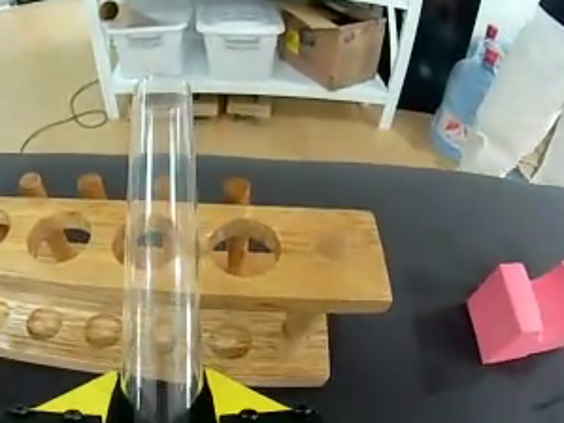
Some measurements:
What depth would a depth sensor at the camera report for the wooden rack at (321, 284), in feet? Just the number.
Answer: 0.4
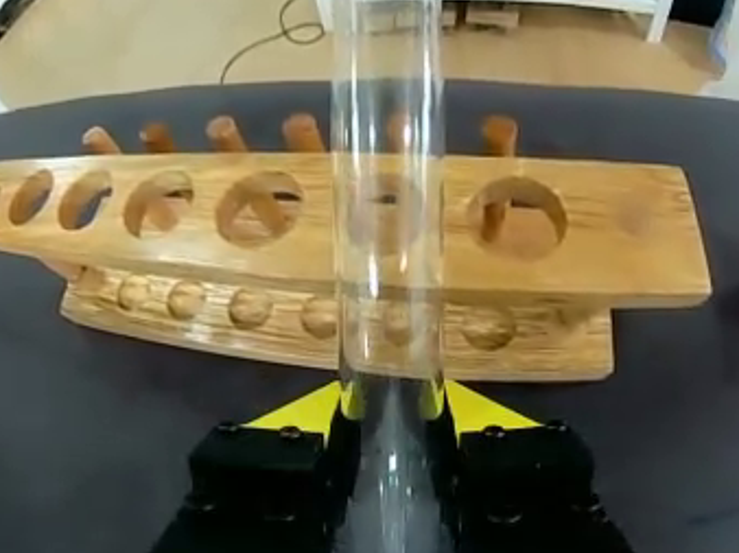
What depth would a depth sensor at the camera report for the test tube at (388, 147), in feet? Just the number.
Answer: 0.3
